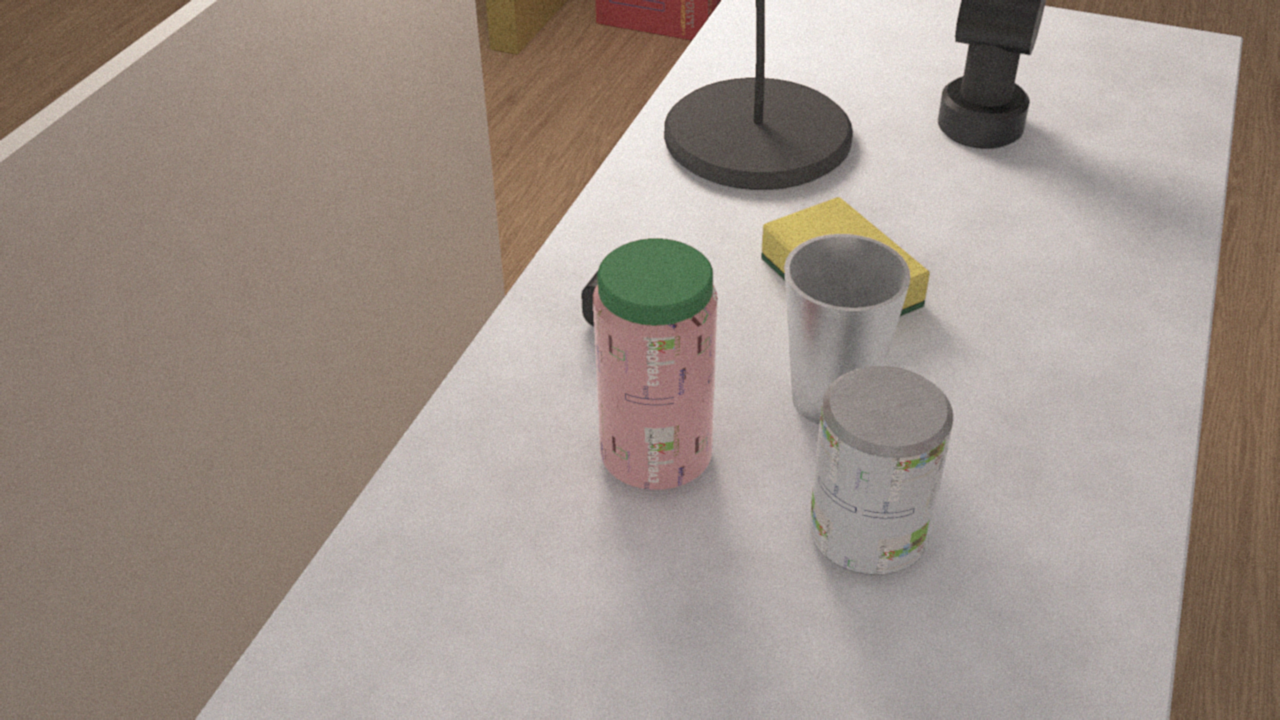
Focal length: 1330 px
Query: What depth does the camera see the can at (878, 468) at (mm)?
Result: Its depth is about 735 mm.
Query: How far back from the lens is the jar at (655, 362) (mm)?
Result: Depth: 773 mm.
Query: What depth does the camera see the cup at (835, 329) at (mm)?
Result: About 825 mm.
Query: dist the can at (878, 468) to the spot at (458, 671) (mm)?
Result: That's roughly 263 mm.
